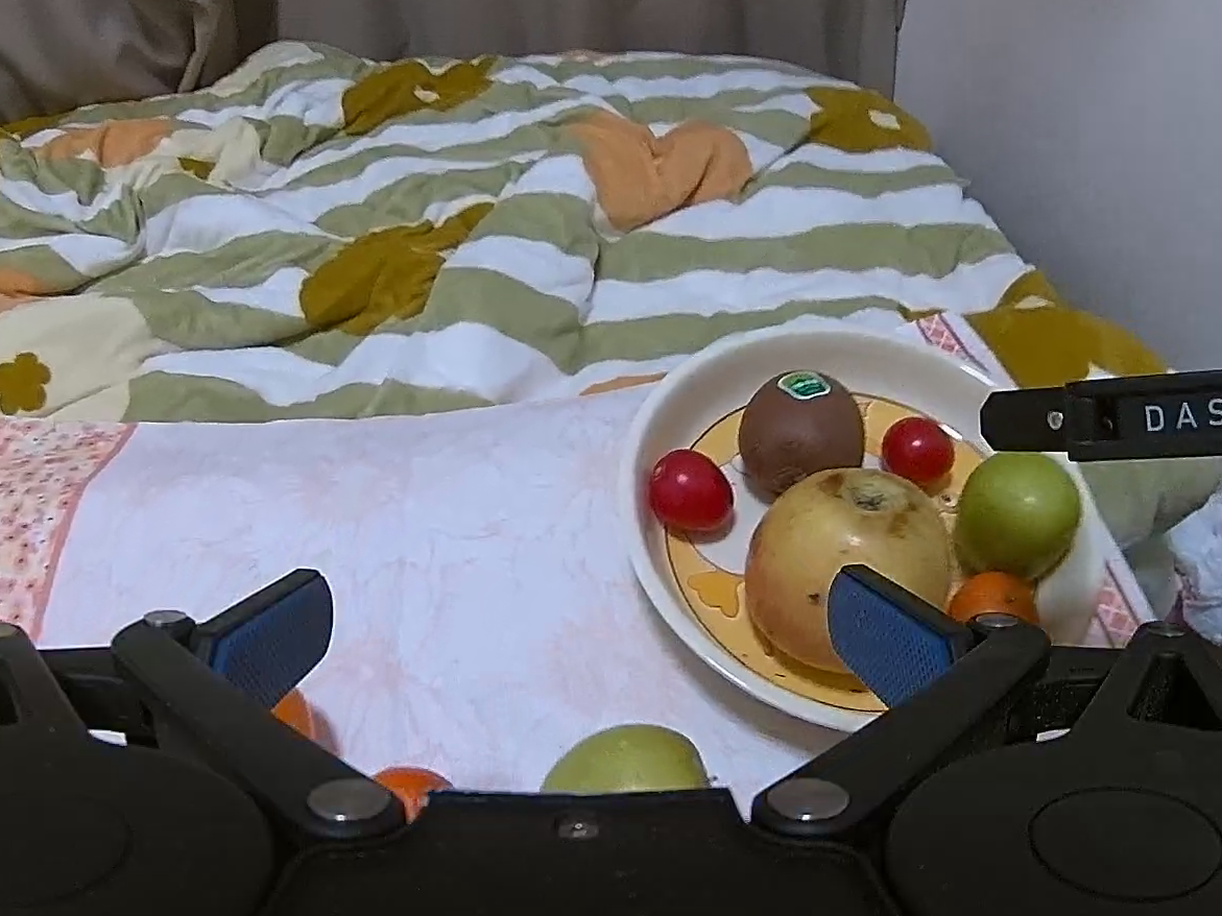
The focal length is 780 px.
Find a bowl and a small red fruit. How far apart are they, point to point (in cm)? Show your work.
Bowl: at (709, 568), depth: about 29.4 cm
Small red fruit: at (691, 498), depth: about 29.1 cm
Difference in the image plane: about 2.9 cm
Depth difference = 29.4 - 29.1 = 0.3 cm
Total distance = sqrt(difference in the image plane^2 + depth difference^2) = sqrt(2.9^2 + 0.3^2) = 2.9 cm
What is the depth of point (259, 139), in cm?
94.9
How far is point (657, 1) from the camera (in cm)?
126.5
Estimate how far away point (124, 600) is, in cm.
28.3
